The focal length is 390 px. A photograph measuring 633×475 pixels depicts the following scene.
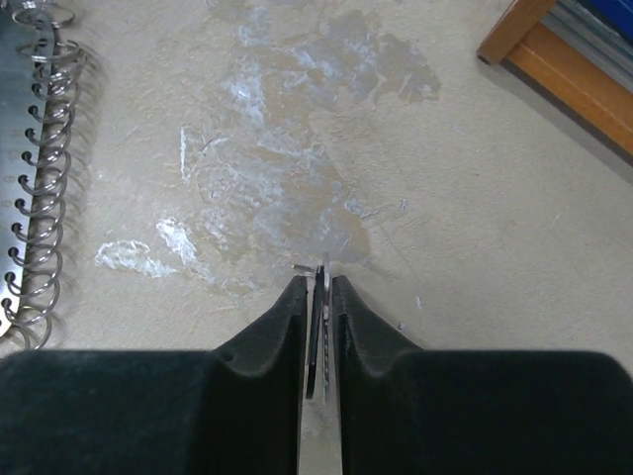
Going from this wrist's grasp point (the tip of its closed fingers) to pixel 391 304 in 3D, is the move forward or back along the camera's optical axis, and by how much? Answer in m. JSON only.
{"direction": "forward", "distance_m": 0.021}

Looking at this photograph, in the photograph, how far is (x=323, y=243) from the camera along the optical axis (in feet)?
0.561

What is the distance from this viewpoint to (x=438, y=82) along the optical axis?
0.183 metres

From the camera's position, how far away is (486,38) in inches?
6.76

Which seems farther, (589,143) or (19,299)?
(589,143)

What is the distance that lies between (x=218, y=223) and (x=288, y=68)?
78mm

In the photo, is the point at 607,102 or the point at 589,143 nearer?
the point at 607,102

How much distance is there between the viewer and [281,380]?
64 mm

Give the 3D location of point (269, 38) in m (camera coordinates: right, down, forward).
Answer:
(-0.025, -0.095, 0.178)

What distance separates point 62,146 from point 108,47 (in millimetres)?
49

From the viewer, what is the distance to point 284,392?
66mm

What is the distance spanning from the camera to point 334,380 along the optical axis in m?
0.163

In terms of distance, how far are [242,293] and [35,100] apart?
0.402 feet

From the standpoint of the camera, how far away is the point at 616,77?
0.182 meters

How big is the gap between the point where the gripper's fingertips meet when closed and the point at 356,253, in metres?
0.029

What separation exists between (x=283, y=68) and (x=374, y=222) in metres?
0.082

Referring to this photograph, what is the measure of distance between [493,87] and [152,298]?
184 mm

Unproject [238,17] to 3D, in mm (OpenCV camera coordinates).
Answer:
(-39, -104, 178)

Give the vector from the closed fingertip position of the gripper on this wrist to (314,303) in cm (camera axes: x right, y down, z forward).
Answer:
(-0.3, 1.0, 1.8)

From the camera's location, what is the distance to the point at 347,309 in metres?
0.107

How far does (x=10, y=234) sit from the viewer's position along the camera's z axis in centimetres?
15.9

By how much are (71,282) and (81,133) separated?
0.211ft

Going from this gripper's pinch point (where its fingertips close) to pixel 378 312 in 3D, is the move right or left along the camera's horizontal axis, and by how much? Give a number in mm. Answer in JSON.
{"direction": "right", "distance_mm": 25}

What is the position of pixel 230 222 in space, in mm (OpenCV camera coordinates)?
(-40, -9, 168)
